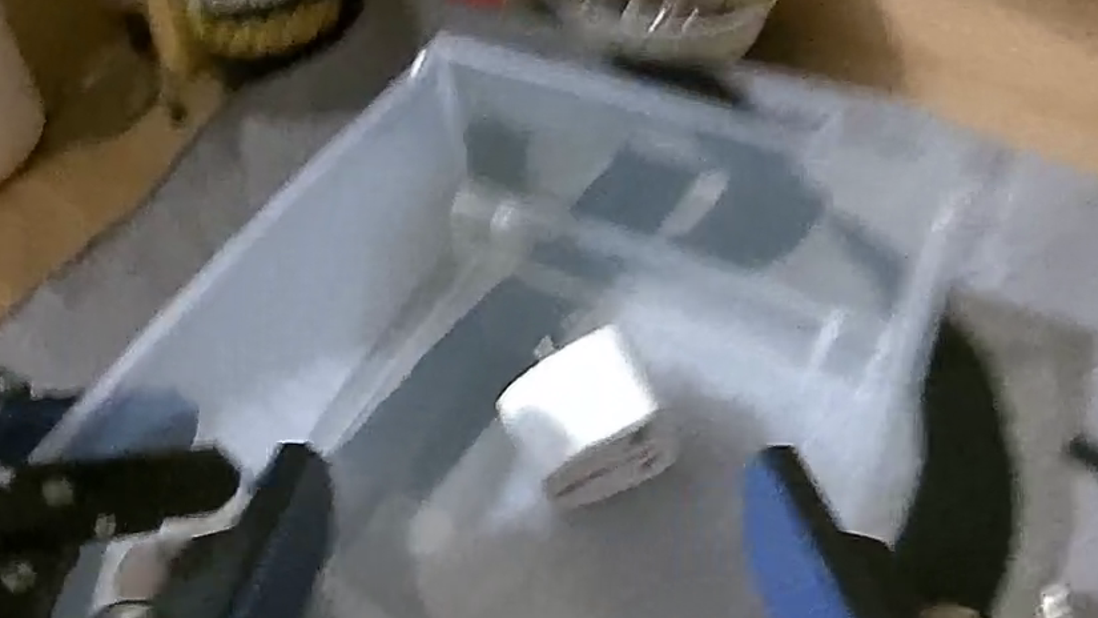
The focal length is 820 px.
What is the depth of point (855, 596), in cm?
8.2
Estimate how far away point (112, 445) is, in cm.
17.0
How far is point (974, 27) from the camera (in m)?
0.329
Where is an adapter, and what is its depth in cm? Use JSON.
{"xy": [588, 421], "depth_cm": 19.4}
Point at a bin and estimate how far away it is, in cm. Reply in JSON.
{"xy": [687, 235], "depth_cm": 24.7}
